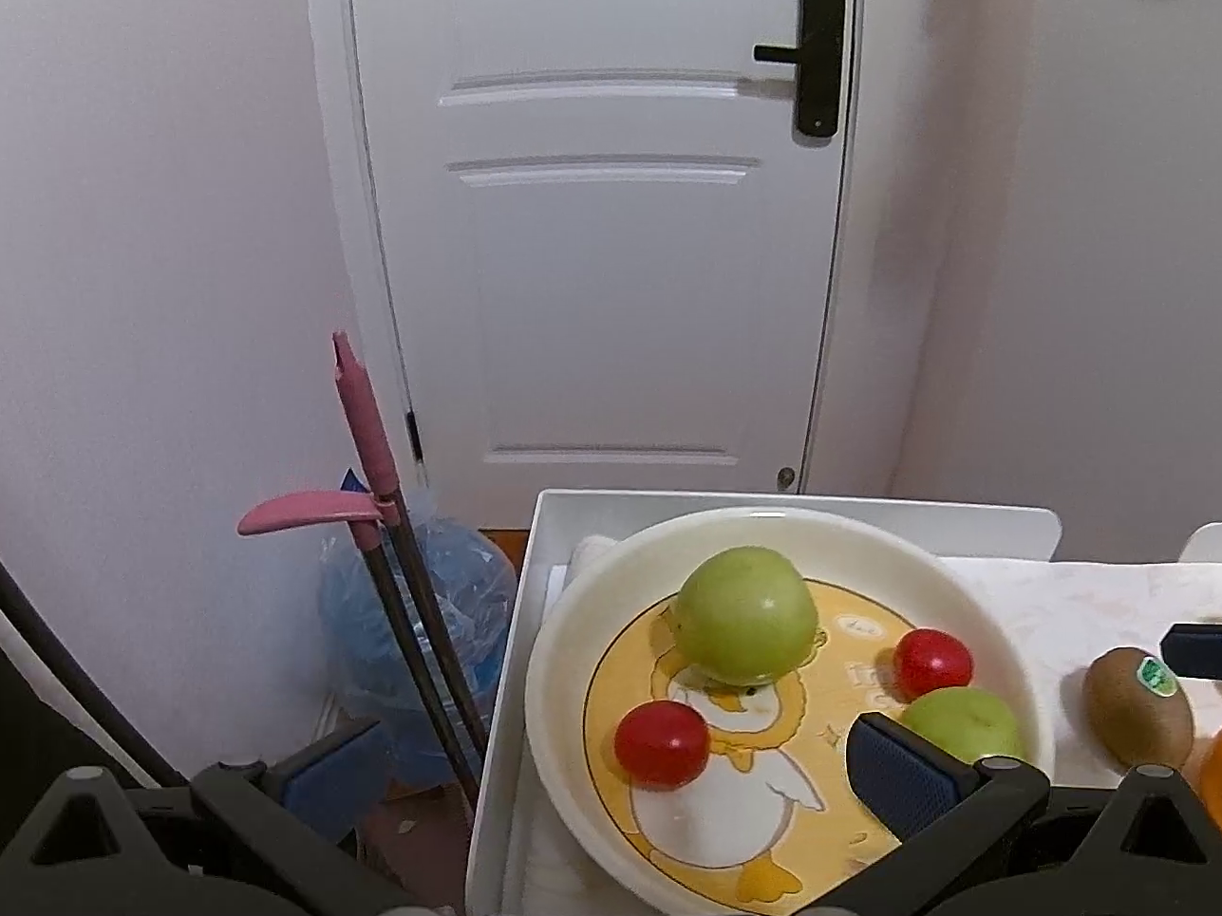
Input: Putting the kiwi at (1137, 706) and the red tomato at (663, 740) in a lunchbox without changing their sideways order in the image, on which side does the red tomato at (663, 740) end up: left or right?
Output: left
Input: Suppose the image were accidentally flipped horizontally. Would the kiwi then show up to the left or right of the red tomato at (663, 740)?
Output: left
